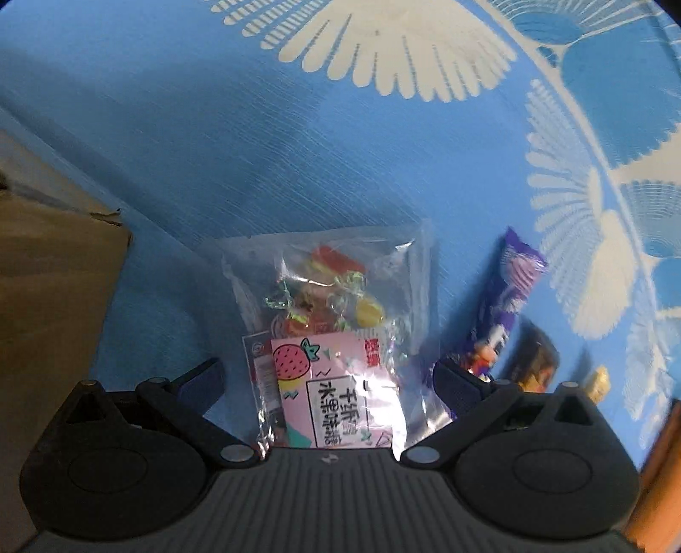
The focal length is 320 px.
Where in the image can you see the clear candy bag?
[336,340]

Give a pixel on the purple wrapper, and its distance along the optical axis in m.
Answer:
(507,306), 0.149 m

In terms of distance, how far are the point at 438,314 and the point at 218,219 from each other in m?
0.117

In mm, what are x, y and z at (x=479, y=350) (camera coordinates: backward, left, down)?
(-152, -78, 35)

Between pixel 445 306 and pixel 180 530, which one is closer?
pixel 180 530

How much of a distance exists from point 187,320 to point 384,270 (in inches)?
3.67

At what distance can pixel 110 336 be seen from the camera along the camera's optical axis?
0.384 feet

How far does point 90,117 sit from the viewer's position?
4.11 inches

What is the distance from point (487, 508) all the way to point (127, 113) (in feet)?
0.610

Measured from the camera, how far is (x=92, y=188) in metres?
0.110

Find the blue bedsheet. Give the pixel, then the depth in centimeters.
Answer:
(256,149), 12.8 centimeters

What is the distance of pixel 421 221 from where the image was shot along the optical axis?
15.2 centimetres

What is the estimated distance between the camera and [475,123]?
15.6cm

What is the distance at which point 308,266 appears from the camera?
0.138 metres

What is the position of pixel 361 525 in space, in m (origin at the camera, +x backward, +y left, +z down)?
(-0.041, -0.005, 0.039)

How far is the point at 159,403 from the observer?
0.076 m

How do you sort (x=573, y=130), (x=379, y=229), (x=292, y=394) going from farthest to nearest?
(x=573, y=130) → (x=379, y=229) → (x=292, y=394)

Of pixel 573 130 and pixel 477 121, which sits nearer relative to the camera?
pixel 477 121

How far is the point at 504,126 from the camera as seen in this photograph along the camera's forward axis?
162 mm

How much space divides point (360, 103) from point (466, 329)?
0.133 m
